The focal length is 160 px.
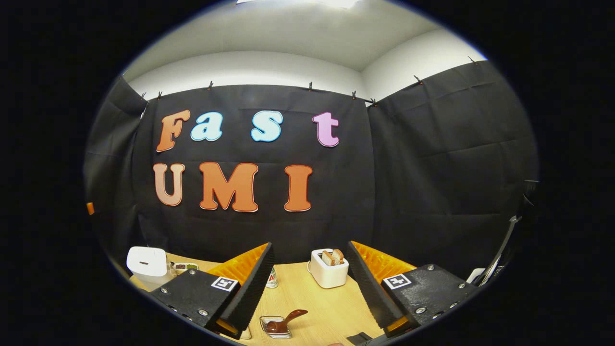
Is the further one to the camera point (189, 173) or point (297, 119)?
point (297, 119)

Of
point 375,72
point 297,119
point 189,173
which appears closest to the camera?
point 189,173

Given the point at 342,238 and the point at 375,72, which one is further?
the point at 375,72

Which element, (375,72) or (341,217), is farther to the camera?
(375,72)

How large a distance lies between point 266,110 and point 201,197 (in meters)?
0.73

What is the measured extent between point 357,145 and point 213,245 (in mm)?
1214

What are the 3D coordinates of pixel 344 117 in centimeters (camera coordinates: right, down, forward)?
(25.6, -47.3, 102.8)

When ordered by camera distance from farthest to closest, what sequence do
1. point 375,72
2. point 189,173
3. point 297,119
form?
1. point 375,72
2. point 297,119
3. point 189,173

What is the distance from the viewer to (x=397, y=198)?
2.685 feet

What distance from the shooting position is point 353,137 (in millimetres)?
1019

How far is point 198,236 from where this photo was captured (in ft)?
2.31

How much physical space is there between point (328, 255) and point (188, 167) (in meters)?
0.93

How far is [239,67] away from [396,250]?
204.3 cm

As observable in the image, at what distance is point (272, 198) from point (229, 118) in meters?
0.62

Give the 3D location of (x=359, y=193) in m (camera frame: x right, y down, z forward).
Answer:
(0.329, 0.136, 0.981)

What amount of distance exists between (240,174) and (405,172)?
3.138ft

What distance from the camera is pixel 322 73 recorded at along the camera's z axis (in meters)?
1.38

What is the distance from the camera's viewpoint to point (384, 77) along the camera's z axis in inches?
49.06

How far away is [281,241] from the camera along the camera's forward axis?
842 millimetres

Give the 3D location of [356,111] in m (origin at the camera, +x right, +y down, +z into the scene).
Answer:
(0.368, -0.563, 1.067)

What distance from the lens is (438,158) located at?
605 mm

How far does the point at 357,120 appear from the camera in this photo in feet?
3.45

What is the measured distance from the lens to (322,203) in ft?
3.04
